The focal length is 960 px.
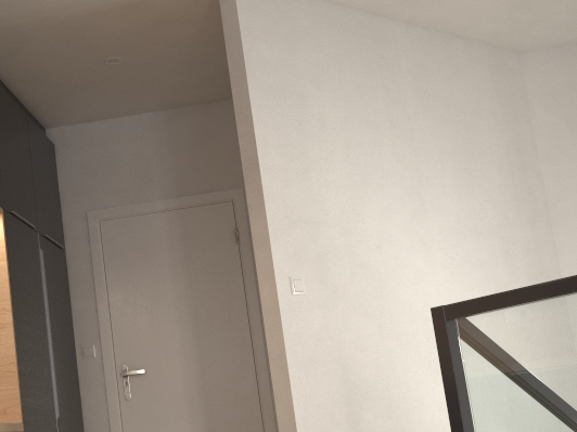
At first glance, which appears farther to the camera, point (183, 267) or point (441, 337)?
point (183, 267)

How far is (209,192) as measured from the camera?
5850mm

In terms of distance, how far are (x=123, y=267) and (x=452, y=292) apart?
200cm

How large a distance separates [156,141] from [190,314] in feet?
3.61

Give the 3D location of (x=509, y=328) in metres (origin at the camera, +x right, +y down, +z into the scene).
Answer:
(0.69, 0.36, 3.09)

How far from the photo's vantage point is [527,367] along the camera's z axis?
3.03 meters

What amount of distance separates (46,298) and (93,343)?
0.65 meters

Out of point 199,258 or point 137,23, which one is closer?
point 137,23

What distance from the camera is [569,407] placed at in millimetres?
2922

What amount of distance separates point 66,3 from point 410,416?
97.5 inches

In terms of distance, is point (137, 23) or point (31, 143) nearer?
point (137, 23)

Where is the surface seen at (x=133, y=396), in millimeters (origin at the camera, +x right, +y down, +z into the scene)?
(-913, 1072, 5595)

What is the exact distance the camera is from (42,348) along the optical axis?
493 centimetres

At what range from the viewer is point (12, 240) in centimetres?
468

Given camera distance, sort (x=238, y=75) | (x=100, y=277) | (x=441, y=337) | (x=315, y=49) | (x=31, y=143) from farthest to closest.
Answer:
(x=100, y=277)
(x=31, y=143)
(x=315, y=49)
(x=238, y=75)
(x=441, y=337)

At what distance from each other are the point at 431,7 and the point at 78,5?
183cm

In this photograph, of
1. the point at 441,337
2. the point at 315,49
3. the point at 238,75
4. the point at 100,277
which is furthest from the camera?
the point at 100,277

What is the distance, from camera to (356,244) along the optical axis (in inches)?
178

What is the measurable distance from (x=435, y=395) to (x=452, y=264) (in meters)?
0.72

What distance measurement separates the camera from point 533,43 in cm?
587

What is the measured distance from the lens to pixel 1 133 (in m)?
4.79

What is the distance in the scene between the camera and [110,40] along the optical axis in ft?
15.9

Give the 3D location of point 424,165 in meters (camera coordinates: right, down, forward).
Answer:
(0.69, -0.26, 5.05)
